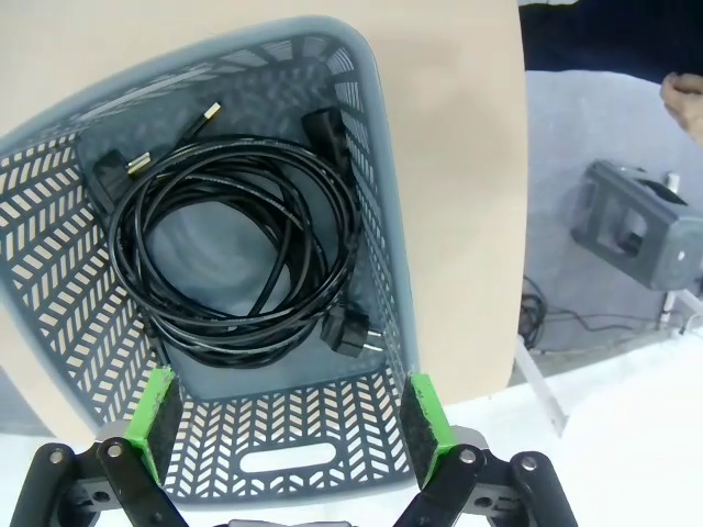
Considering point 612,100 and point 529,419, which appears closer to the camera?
point 612,100

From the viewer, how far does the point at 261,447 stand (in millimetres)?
323

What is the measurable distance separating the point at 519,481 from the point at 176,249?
11.19 inches

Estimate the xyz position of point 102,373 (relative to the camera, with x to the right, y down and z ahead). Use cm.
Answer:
(-18.1, 7.3, 24.5)

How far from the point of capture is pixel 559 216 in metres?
1.27

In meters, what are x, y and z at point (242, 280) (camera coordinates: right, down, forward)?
(-0.088, 0.005, 0.313)

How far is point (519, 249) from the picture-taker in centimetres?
32.7

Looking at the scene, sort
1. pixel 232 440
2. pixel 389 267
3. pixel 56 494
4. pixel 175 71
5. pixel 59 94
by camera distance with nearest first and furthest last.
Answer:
pixel 56 494 → pixel 175 71 → pixel 389 267 → pixel 59 94 → pixel 232 440

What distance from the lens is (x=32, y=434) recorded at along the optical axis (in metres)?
1.72

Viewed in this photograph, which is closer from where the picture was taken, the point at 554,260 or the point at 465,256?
the point at 465,256

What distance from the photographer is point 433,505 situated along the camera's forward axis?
0.250ft

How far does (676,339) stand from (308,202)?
7.133 ft

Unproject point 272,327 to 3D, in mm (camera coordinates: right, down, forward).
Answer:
(-56, 38, 280)

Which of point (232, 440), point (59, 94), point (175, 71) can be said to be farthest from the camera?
point (232, 440)

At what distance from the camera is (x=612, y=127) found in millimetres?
1111

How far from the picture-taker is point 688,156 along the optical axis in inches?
45.78

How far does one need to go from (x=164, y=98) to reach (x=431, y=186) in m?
0.20

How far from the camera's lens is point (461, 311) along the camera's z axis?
0.35 metres

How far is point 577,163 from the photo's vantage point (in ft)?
3.85

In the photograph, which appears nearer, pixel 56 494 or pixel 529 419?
pixel 56 494

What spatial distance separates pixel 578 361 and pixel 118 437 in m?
1.93

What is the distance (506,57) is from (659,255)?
3.500 feet

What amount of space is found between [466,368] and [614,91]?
123.7 centimetres
